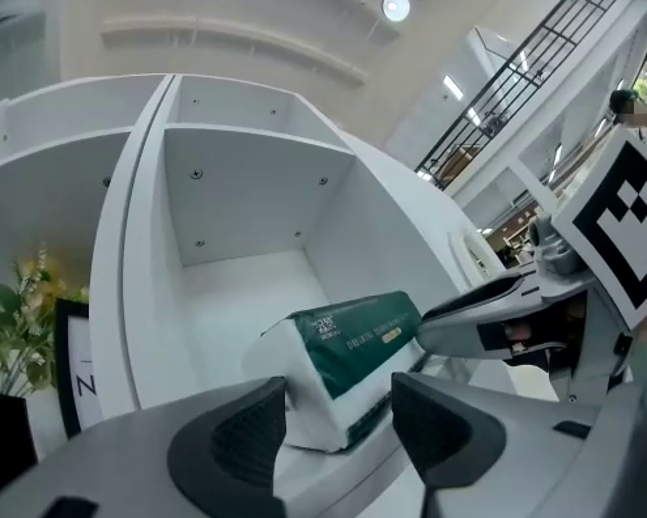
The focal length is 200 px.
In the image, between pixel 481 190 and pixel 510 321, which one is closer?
pixel 510 321

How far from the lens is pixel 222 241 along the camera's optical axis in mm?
337

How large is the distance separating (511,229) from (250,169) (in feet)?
20.807

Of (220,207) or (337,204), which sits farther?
(337,204)

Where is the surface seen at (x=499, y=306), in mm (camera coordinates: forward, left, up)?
(83, -98, -24)

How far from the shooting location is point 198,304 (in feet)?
0.998

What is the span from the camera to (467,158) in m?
3.200

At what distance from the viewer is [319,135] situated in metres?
0.371

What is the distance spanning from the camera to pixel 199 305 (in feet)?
0.998

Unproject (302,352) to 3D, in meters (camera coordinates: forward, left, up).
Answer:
(0.084, 0.010, -0.043)

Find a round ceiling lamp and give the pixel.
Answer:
(396, 5)

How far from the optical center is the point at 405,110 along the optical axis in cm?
411.3

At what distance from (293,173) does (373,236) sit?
0.155 meters

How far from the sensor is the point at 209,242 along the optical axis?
32.4cm

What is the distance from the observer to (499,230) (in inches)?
167.66

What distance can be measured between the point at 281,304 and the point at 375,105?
531.3cm

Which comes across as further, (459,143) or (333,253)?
(459,143)
